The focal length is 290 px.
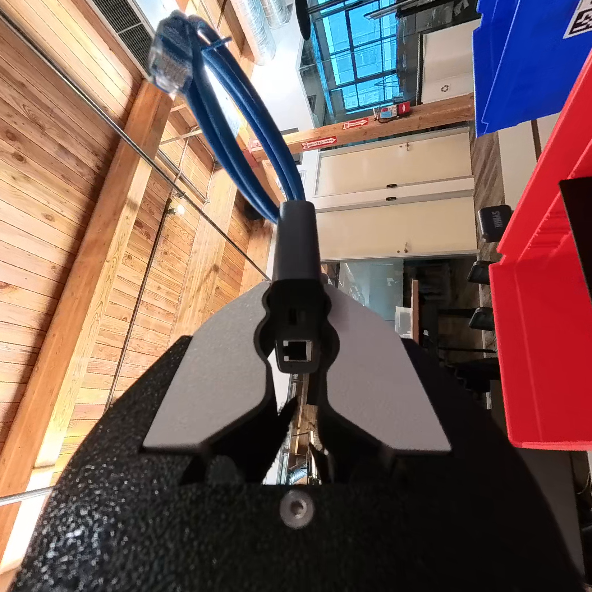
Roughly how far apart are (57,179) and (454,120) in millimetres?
3844

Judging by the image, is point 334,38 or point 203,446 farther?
point 334,38

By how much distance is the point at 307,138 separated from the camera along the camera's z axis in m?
3.737

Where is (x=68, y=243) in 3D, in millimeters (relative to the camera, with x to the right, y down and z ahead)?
(-1839, -412, 2350)

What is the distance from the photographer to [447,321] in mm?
4202

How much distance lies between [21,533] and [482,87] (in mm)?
2914

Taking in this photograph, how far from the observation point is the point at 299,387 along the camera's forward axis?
419.5 cm

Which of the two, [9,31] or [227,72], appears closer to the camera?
[227,72]

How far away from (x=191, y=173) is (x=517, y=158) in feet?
12.552

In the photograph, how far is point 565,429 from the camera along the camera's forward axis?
0.270 m

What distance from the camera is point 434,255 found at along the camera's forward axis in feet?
13.034

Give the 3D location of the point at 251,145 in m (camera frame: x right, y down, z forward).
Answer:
(-0.593, -1.991, 3.962)

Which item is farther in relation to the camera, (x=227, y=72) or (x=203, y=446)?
(x=227, y=72)

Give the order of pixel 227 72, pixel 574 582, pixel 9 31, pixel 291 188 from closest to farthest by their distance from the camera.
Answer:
1. pixel 574 582
2. pixel 227 72
3. pixel 291 188
4. pixel 9 31

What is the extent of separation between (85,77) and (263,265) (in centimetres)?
295.0

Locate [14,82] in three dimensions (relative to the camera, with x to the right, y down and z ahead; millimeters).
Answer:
(-1939, -1459, 2046)

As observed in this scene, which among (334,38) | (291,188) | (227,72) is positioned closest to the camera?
(227,72)

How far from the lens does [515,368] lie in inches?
12.17

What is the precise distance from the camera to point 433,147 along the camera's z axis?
185.39 inches

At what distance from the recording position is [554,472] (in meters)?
0.411

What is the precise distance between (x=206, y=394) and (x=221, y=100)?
3.655 m

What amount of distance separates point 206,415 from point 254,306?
0.048 m

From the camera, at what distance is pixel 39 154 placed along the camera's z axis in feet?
7.142
